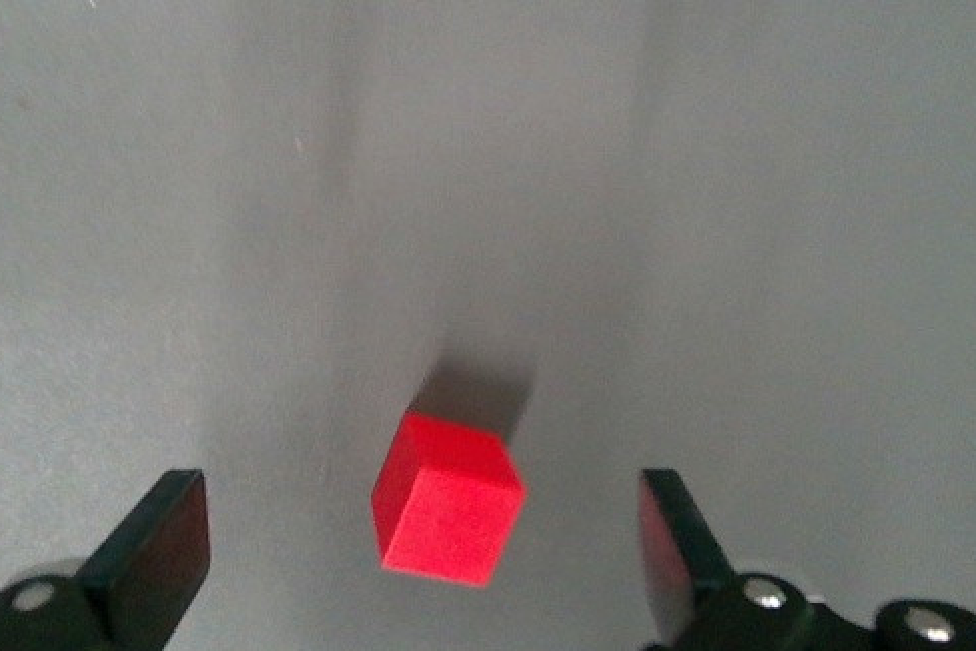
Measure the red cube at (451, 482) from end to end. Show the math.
Actual span ≈ 4.7 cm
Endpoints: (427, 575), (466, 428)
Span in pixels = sqrt((466 - 427)^2 + (575 - 428)^2) = 152 px
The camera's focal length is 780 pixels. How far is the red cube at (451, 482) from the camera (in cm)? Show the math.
Distance = focal length * actual span / span in pixels = 780 * 4.7 / 152 = 24.1 cm
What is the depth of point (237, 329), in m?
0.24
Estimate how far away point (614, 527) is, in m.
0.28
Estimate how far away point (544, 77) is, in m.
0.24
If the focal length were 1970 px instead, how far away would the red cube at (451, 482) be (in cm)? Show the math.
Distance = focal length * actual span / span in pixels = 1970 * 4.7 / 152 = 60.9 cm
